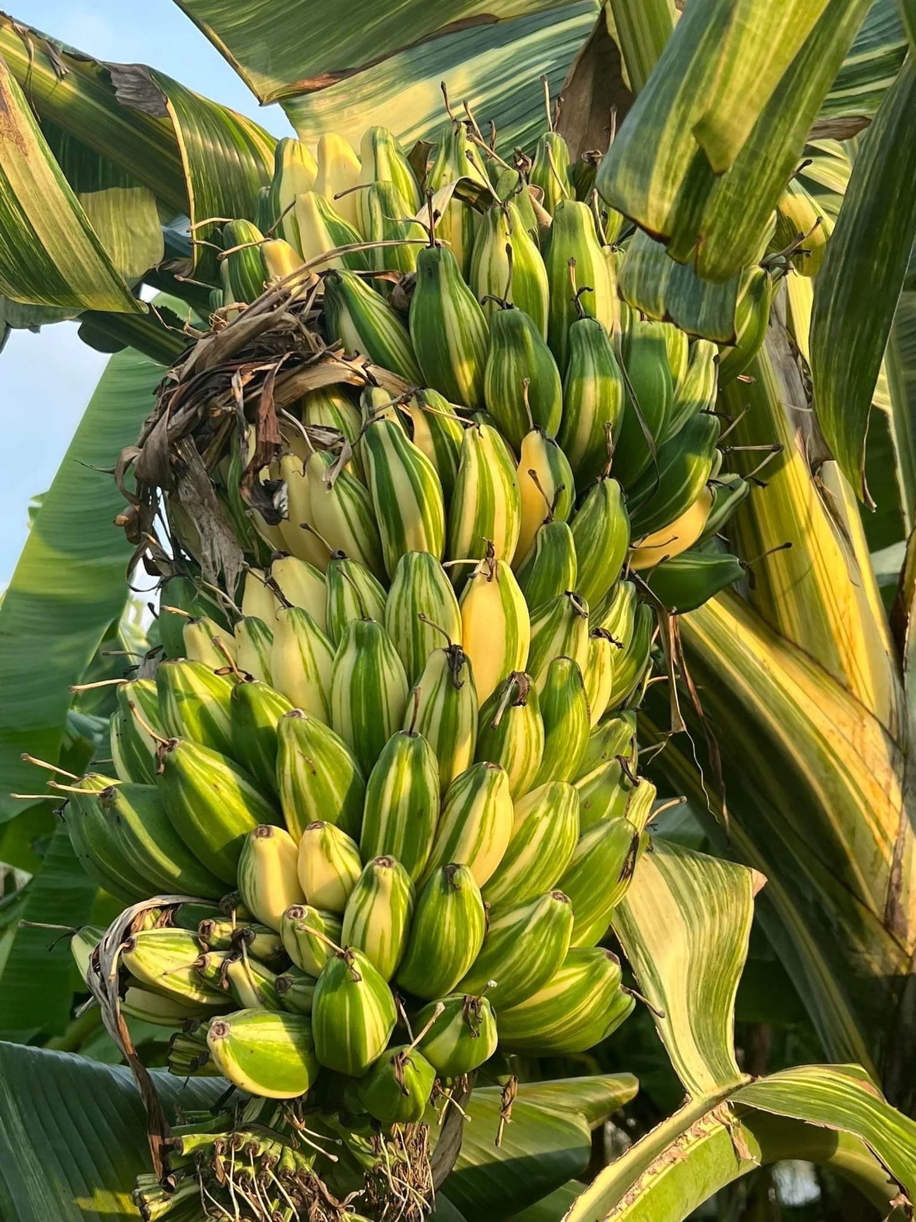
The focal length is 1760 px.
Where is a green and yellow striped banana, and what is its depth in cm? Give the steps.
Location: (402, 803)
Edges: (409, 730), (411, 879)
Span in the image = sqrt((411 - 409)^2 + (879 - 730)^2) = 149 px
Physical span ≈ 10.0 cm
Depth = focal length * physical span / span in the image = 1760 * 10.0 / 149 = 118.1 cm
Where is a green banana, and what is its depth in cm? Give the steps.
Location: (578, 273)
Edges: (565, 373), (577, 200)
Span in the image = sqrt((577 - 565)^2 + (373 - 200)^2) = 173 px
Physical span ≈ 13.8 cm
Depth = focal length * physical span / span in the image = 1760 * 13.8 / 173 = 140.4 cm
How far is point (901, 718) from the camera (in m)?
1.61
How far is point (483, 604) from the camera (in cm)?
125.7
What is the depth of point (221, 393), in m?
1.32
